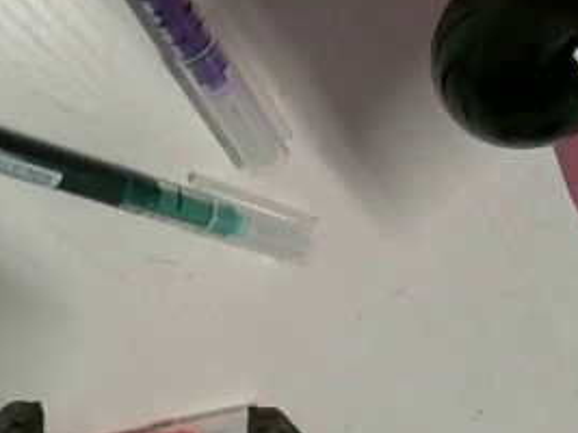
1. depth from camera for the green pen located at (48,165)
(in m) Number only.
0.187
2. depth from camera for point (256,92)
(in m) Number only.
0.224
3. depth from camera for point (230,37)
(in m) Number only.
0.213
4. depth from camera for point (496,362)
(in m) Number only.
0.341
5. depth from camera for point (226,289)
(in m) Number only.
0.244
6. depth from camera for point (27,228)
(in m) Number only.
0.199
